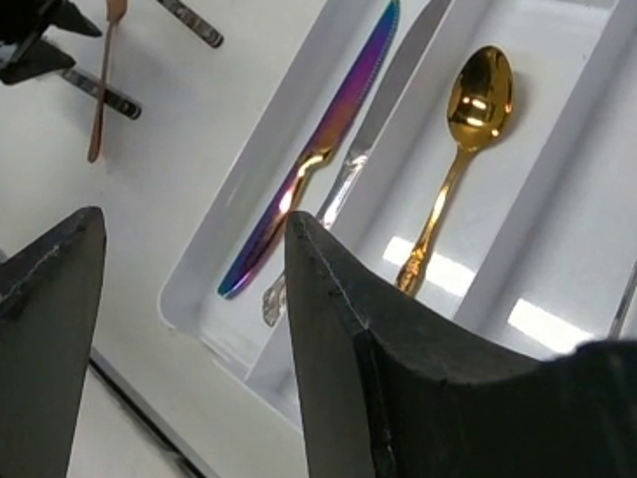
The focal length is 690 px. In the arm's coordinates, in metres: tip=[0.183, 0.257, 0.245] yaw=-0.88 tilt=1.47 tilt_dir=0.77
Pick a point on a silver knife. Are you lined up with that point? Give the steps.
Silver knife: pixel (383, 102)
Spot straight below the gripper: (524, 406)
Gap right in the picture ~ -0.040 m
Gap up in the picture ~ 0.177 m
Picture right, in the arm's axes = (cos(yaw), sin(yaw)) = (cos(-0.88), sin(-0.88)) = (0.637, -0.771)
Picture up, in the arm's axes = (-sin(yaw), cos(yaw)) = (0.771, 0.637)
Move = gap right * picture right + gap up * picture up = -0.040 * (0.637, -0.771) + 0.177 * (0.771, 0.637) = (0.111, 0.144) m
Target = tip + move = (0.183, 0.257) + (0.111, 0.144) = (0.294, 0.401) m
Length of the move = sqrt(0.111**2 + 0.144**2) = 0.182 m
Lined up (within 0.02 m)? 0.182 >= 0.02, so no
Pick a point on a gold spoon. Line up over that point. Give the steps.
Gold spoon: pixel (479, 109)
Spot straight below the gripper: (524, 406)
Gap right in the picture ~ 0.015 m (measured in the arm's xy plane; from this camera angle, the point appears left of the landing spot)
Gap up in the picture ~ 0.142 m
Picture right, in the arm's axes = (cos(yaw), sin(yaw)) = (cos(-0.88), sin(-0.88)) = (0.637, -0.771)
Picture up, in the arm's axes = (-sin(yaw), cos(yaw)) = (0.771, 0.637)
Move = gap right * picture right + gap up * picture up = 0.015 * (0.637, -0.771) + 0.142 * (0.771, 0.637) = (0.119, 0.079) m
Target = tip + move = (0.183, 0.257) + (0.119, 0.079) = (0.302, 0.336) m
Length of the move = sqrt(0.119**2 + 0.079**2) = 0.143 m
Lined up already (within 0.02 m)? 0.143 >= 0.02, so no
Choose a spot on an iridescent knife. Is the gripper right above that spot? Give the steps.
Iridescent knife: pixel (348, 102)
Spot straight below the gripper: (524, 406)
Gap right in the picture ~ -0.062 m
Gap up in the picture ~ 0.186 m
Picture right, in the arm's axes = (cos(yaw), sin(yaw)) = (cos(-0.88), sin(-0.88)) = (0.637, -0.771)
Picture up, in the arm's axes = (-sin(yaw), cos(yaw)) = (0.771, 0.637)
Move = gap right * picture right + gap up * picture up = -0.062 * (0.637, -0.771) + 0.186 * (0.771, 0.637) = (0.104, 0.166) m
Target = tip + move = (0.183, 0.257) + (0.104, 0.166) = (0.287, 0.423) m
Length of the move = sqrt(0.104**2 + 0.166**2) = 0.196 m
Lined up (within 0.02 m)? 0.196 >= 0.02, so no
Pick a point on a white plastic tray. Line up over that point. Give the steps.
White plastic tray: pixel (548, 215)
Spot straight below the gripper: (524, 406)
Gap right in the picture ~ 0.031 m
Gap up in the picture ~ 0.083 m
Picture right, in the arm's axes = (cos(yaw), sin(yaw)) = (cos(-0.88), sin(-0.88)) = (0.637, -0.771)
Picture up, in the arm's axes = (-sin(yaw), cos(yaw)) = (0.771, 0.637)
Move = gap right * picture right + gap up * picture up = 0.031 * (0.637, -0.771) + 0.083 * (0.771, 0.637) = (0.084, 0.029) m
Target = tip + move = (0.183, 0.257) + (0.084, 0.029) = (0.267, 0.286) m
Length of the move = sqrt(0.084**2 + 0.029**2) = 0.089 m
Lined up already (within 0.02 m)? 0.089 >= 0.02, so no
